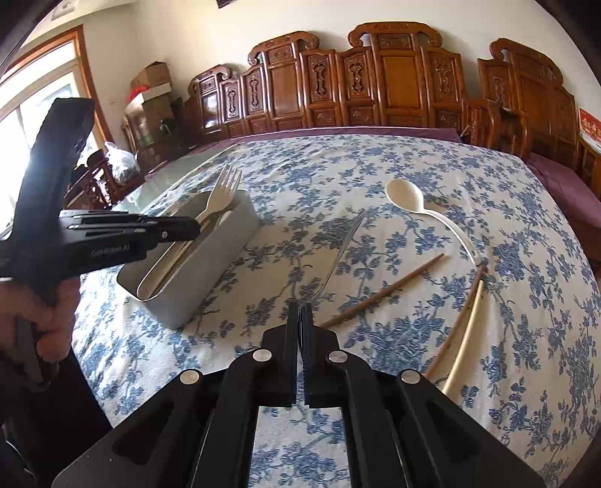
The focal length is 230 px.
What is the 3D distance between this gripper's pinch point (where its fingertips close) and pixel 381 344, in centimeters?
9.0

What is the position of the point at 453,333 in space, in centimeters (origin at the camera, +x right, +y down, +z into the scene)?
(13.3, 7.0, 16.0)

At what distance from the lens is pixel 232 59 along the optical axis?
1.209 m

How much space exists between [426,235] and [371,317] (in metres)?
0.134

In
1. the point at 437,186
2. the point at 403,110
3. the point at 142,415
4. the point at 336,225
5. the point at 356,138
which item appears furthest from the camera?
the point at 403,110

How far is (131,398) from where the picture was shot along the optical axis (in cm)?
16.1

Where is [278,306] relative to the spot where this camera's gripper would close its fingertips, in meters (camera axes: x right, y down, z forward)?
(-0.022, 0.017, 0.096)

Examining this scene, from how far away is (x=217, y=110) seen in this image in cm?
148.9

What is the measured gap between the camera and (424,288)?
7.94 inches

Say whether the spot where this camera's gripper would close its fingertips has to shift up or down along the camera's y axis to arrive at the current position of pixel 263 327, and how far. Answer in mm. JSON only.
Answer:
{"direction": "down", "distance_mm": 34}

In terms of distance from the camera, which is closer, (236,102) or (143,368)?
(143,368)

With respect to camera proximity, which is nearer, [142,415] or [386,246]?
[142,415]

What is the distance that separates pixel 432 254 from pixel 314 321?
0.496ft

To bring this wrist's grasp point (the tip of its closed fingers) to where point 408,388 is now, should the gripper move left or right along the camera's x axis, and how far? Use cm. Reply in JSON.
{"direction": "right", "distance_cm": 3.4}

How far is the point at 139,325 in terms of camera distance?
23.8 centimetres

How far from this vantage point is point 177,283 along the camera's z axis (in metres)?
0.212

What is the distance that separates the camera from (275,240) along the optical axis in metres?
0.304

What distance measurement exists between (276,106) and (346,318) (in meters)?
1.489

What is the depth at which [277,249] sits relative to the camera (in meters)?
0.291

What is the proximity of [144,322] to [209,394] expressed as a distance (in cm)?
25.0

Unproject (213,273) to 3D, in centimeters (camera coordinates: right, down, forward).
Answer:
(-10.1, 2.4, 26.0)

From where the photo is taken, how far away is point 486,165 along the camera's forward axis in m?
0.361

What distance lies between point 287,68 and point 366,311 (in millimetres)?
1514

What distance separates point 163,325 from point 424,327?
0.890 feet

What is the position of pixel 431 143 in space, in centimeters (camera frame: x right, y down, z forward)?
(34.7, -28.9, 48.4)

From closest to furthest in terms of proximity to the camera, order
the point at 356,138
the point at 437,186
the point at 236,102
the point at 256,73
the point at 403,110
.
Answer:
the point at 437,186 < the point at 356,138 < the point at 403,110 < the point at 256,73 < the point at 236,102

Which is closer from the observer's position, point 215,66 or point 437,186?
point 437,186
